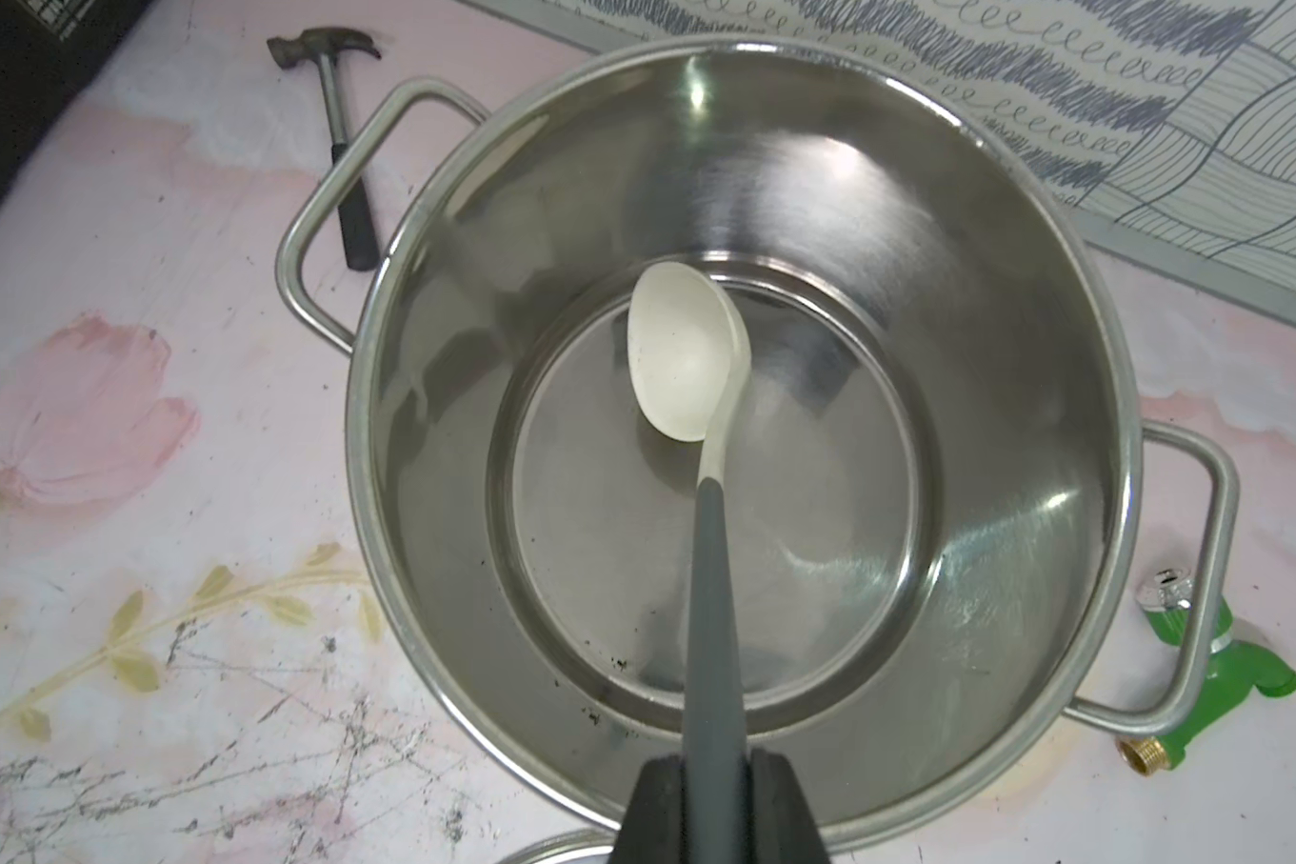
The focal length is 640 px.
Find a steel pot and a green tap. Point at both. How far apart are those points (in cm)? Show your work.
Steel pot: pixel (936, 448), depth ≈ 37.0 cm
Green tap: pixel (1241, 666), depth ≈ 34.6 cm
Offset across the image ≈ 19.2 cm
Depth offset = 37.0 - 34.6 = 2.4 cm
Straight-line distance = sqrt(offset across the image^2 + depth offset^2) = sqrt(19.2^2 + 2.4^2) = 19.3 cm
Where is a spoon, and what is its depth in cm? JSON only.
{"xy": [688, 336], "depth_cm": 29.3}
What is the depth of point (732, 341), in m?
0.279
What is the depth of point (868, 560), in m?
0.366
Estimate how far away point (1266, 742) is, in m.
0.358
